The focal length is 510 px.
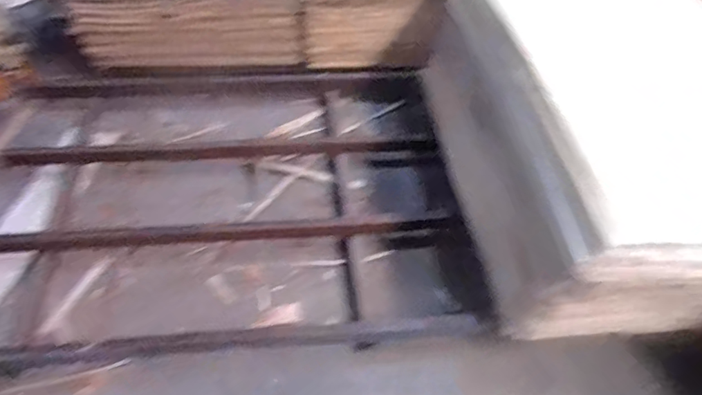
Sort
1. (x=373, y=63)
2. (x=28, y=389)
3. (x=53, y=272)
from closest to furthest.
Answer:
(x=28, y=389), (x=53, y=272), (x=373, y=63)

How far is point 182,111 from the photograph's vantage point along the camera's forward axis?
206.1 cm

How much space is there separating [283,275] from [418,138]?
2.669 feet

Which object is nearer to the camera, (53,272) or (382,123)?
(53,272)

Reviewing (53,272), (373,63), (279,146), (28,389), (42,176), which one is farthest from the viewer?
(373,63)

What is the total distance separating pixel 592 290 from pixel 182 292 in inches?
44.48

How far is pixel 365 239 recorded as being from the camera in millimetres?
1733

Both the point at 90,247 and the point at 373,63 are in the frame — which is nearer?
the point at 90,247

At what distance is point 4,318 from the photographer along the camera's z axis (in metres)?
1.385

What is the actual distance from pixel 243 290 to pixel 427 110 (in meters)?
1.043

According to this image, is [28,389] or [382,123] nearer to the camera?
[28,389]

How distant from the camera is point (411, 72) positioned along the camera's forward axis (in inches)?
83.65

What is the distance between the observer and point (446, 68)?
206.2 cm

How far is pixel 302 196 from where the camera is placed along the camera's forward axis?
5.880ft

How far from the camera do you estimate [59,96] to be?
1.856 m

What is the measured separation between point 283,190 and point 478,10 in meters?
0.982

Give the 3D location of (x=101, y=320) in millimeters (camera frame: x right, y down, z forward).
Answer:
(-715, 352, 1415)

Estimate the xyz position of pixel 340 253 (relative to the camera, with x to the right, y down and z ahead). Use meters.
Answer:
(-0.036, 0.187, 1.684)

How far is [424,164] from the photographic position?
1.985 metres

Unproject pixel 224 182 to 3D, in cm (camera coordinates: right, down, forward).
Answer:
(-44.7, -5.0, 177.7)

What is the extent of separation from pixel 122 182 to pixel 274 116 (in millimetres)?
692

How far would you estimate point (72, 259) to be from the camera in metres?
1.493

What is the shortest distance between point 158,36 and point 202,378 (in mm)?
1339
